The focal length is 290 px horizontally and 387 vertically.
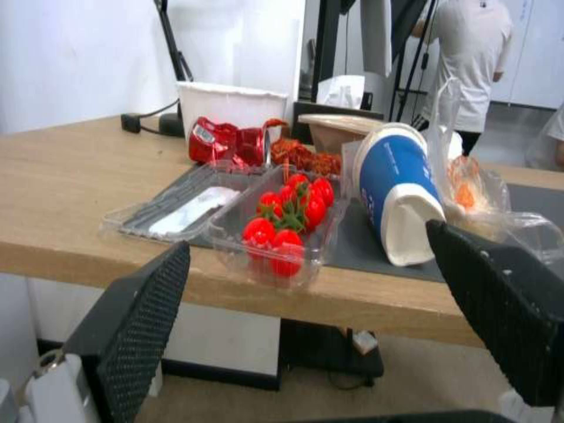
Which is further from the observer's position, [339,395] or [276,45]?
[339,395]

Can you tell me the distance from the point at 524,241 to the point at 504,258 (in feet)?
0.812

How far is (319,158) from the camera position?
459mm

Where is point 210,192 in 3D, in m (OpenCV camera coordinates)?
(-0.088, -0.023, 0.339)

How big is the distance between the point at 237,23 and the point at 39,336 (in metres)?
1.113

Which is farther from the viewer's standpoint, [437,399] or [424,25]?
[424,25]

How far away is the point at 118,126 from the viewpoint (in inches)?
25.26

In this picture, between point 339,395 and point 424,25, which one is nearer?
point 339,395

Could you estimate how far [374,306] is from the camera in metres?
0.214

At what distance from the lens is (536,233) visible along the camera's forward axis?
0.858ft

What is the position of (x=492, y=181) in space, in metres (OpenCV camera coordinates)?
(0.215, -0.029, 0.297)

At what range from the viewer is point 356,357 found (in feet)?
3.739

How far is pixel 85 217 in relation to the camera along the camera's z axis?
0.268 metres

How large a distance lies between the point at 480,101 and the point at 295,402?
71.58 inches

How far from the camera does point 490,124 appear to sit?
277.1cm

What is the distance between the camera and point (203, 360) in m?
1.051

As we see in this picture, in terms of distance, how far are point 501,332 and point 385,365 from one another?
129.5 cm
